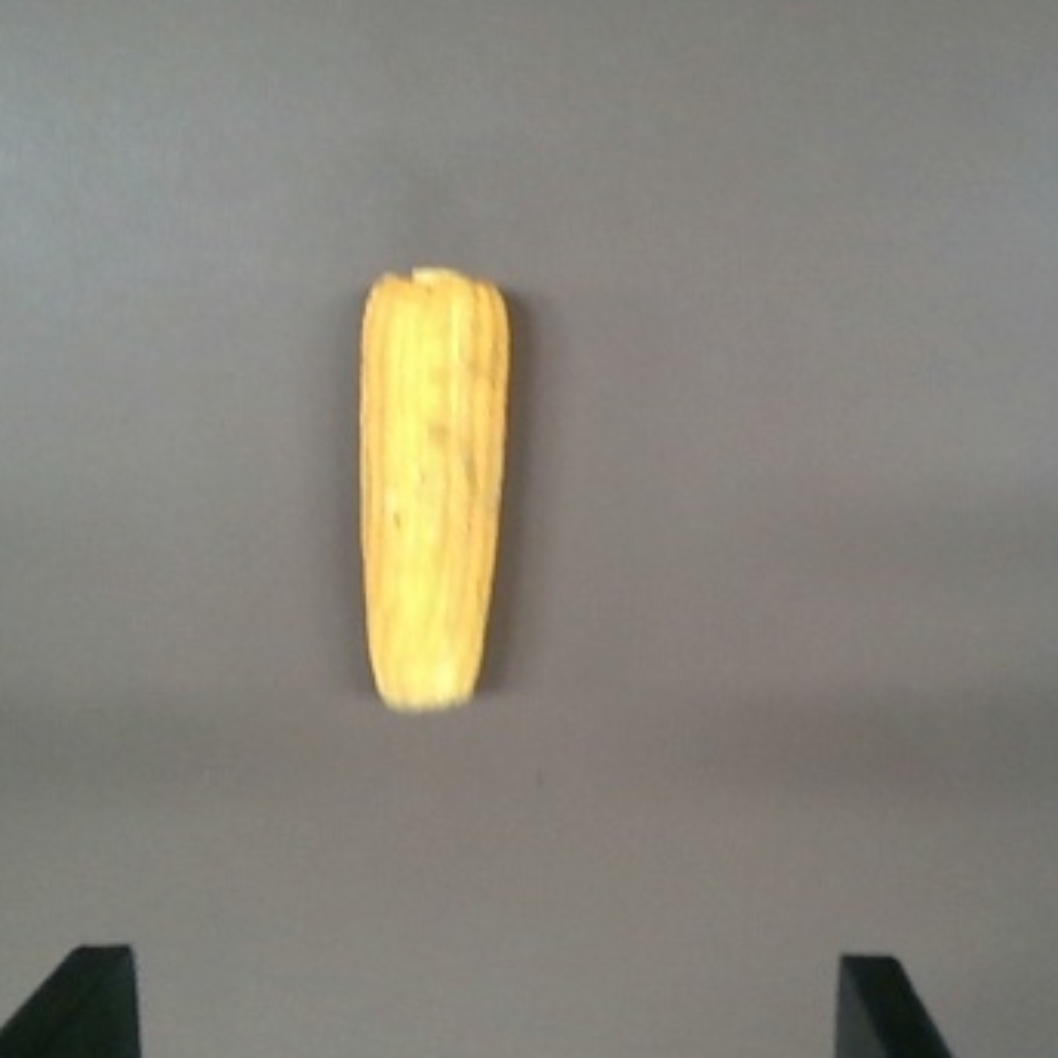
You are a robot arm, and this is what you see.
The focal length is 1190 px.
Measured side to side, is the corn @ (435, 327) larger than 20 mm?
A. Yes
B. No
A.

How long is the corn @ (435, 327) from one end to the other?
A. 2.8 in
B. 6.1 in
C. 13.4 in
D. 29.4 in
B.

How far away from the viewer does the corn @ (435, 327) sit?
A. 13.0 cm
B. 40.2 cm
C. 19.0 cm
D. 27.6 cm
B.

